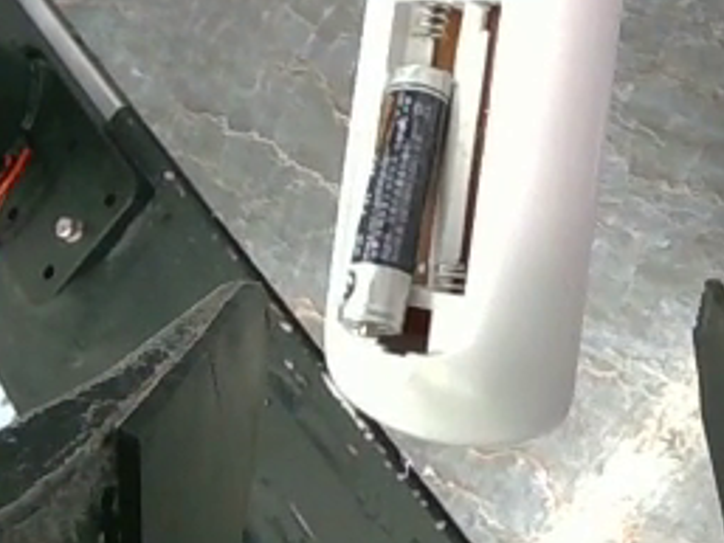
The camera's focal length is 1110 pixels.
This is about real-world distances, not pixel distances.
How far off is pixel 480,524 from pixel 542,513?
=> Approx. 2.2 cm
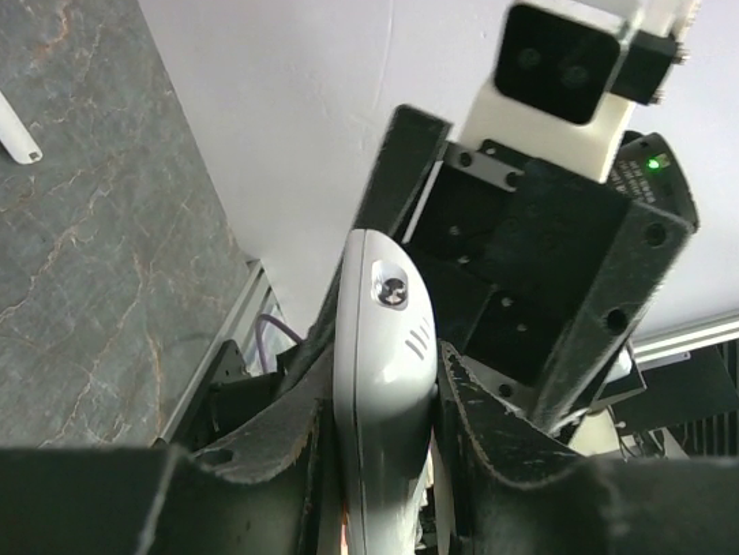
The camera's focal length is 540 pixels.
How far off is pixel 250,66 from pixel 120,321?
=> Approx. 38.2 cm
